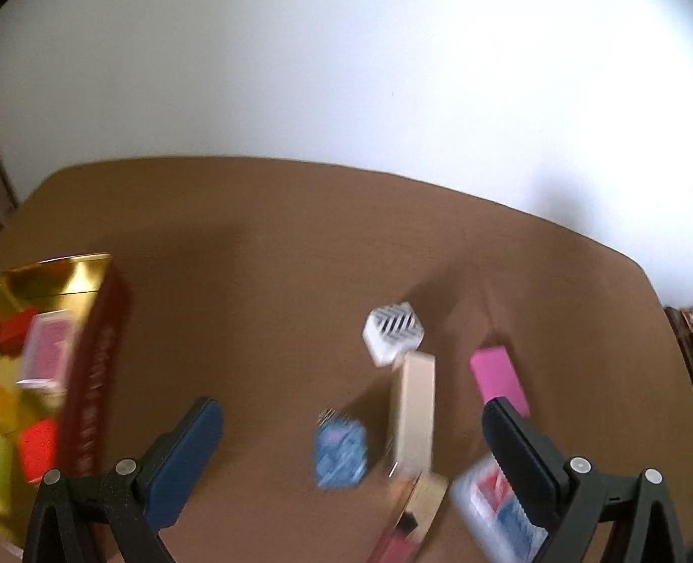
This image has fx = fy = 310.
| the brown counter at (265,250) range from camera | 32.1 cm |
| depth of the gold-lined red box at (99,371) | 17.3 cm |
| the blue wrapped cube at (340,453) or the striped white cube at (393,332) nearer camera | the blue wrapped cube |
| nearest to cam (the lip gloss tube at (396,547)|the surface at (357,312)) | the lip gloss tube at (396,547) |
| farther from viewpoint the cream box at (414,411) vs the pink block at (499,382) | the pink block |
